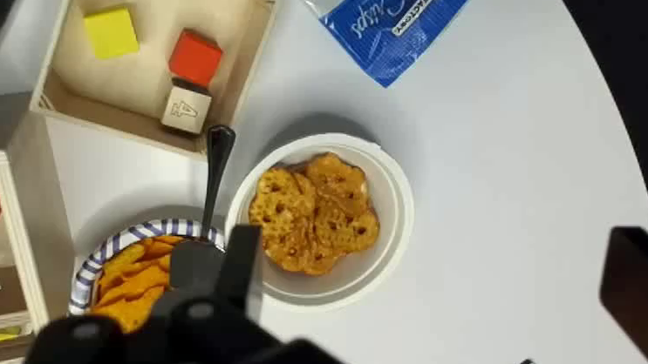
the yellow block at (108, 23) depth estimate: 433mm
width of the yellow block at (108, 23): 30mm
